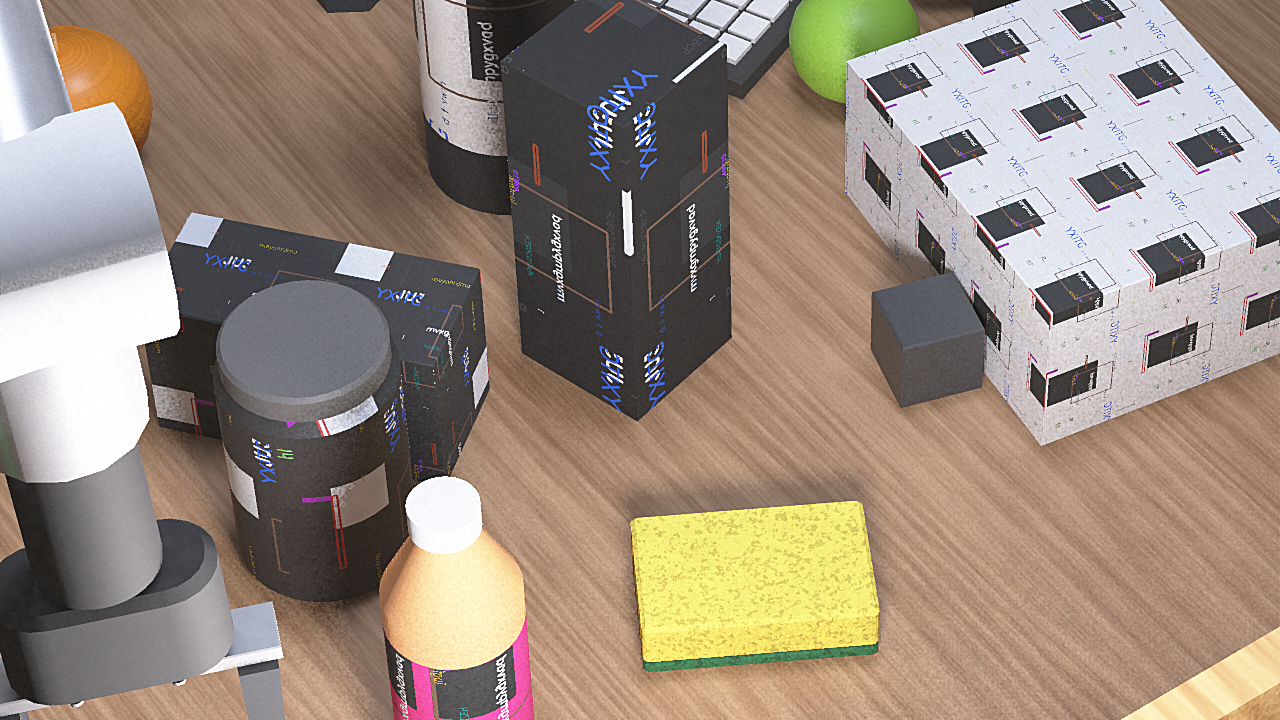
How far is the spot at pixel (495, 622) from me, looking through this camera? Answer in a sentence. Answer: From the viewpoint of this photo, the spot at pixel (495, 622) is 1.53 m away.
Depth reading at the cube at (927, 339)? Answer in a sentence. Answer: In camera coordinates, the cube at (927, 339) has a depth of 1.74 m.
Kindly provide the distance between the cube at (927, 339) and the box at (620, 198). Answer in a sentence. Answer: The estimated distance from the box at (620, 198) to the cube at (927, 339) is 0.17 m.
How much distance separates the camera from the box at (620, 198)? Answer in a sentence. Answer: The camera depth at the box at (620, 198) is 1.67 m.
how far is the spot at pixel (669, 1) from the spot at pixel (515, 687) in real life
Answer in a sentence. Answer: The distance of the spot at pixel (515, 687) from the spot at pixel (669, 1) is about 0.51 m.
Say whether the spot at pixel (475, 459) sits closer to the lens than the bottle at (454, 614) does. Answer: No.
